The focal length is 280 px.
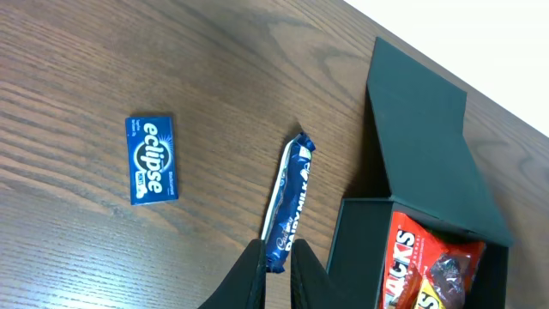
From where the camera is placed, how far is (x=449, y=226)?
1.025 ft

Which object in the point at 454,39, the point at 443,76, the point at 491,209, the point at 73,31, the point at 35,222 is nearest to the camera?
the point at 35,222

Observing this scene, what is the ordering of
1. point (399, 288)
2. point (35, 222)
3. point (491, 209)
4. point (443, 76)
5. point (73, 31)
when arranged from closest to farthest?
point (35, 222), point (73, 31), point (399, 288), point (491, 209), point (443, 76)

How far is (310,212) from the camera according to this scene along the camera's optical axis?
32.6 centimetres

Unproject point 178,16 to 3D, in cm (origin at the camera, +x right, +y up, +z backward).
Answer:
(-10.3, 14.6, -29.2)

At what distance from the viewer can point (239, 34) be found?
318 mm

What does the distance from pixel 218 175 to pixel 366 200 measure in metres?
0.162

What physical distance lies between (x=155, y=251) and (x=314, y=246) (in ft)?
0.557

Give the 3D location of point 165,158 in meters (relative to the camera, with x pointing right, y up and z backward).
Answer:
(-0.100, -0.003, -0.249)

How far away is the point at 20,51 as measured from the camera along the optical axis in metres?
0.235

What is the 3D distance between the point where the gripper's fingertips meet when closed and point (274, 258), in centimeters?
19.5

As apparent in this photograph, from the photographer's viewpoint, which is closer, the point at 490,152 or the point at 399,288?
the point at 399,288

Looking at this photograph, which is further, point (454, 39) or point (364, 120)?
point (454, 39)

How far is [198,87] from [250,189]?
4.72 inches

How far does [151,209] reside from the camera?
0.853 feet

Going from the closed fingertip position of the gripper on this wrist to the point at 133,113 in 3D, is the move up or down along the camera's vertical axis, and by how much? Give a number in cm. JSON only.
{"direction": "up", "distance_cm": 7.3}

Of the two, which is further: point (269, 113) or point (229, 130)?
point (269, 113)

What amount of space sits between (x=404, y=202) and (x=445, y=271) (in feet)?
0.391

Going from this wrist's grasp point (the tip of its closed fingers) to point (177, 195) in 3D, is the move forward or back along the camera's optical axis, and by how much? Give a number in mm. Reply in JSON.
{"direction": "forward", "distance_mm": 156}

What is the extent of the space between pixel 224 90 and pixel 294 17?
13.9cm

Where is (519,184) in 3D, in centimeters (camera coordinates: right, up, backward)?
(44.1, -5.3, -50.1)

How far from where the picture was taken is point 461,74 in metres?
0.463

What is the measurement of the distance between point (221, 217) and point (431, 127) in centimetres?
33.0

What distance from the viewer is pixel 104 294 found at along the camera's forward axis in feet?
0.779

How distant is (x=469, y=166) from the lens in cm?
40.1

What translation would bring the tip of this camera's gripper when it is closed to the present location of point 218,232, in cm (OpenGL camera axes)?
(-5.8, -4.5, -18.7)

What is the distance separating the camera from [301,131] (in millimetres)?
334
